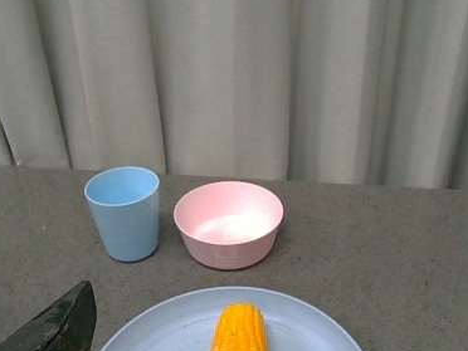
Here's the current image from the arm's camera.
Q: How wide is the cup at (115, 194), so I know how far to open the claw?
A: Around 6.7 cm, I'd say.
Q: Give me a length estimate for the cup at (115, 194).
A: Roughly 10.5 cm at its longest.
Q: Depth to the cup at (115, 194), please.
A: Approximately 56.7 cm.
